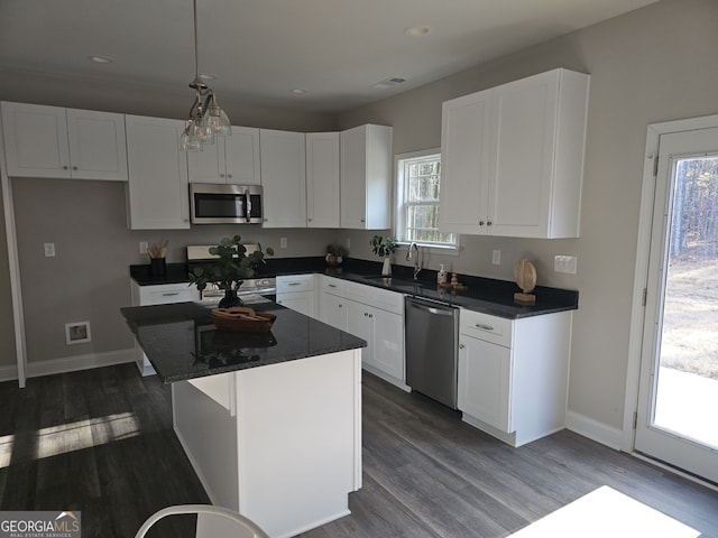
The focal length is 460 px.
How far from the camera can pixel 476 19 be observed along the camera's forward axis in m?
2.79

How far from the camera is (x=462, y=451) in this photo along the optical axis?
2908mm

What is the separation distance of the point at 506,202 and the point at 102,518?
9.70 ft

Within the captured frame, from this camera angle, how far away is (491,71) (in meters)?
3.58

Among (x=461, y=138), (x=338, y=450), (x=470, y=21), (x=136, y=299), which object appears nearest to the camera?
(x=338, y=450)

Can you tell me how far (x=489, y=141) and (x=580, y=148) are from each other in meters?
0.58

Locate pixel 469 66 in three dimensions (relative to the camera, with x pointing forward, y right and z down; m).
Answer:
(3.68, 0.89, -1.63)

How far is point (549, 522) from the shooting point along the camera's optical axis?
2.23 metres

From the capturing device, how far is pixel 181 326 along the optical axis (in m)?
2.40

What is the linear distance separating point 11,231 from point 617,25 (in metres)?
4.68

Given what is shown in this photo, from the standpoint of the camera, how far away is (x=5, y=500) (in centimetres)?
239

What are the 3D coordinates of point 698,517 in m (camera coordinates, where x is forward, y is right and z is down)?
(2.26, 1.67, 1.22)

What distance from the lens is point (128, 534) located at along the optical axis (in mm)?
2162

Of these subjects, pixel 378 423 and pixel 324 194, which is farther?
pixel 324 194

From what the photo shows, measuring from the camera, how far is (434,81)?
161 inches

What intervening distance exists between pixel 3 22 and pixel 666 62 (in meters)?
3.98

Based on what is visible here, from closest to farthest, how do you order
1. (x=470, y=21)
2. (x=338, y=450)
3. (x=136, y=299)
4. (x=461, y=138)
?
1. (x=338, y=450)
2. (x=470, y=21)
3. (x=461, y=138)
4. (x=136, y=299)

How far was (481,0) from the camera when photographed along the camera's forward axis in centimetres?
254

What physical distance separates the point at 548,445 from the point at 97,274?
4.16 meters

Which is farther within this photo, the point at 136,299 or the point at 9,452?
the point at 136,299

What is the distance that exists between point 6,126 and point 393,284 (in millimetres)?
3392

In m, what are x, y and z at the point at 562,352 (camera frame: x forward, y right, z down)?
(3.13, 1.39, 0.57)

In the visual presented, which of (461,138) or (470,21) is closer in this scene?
(470,21)
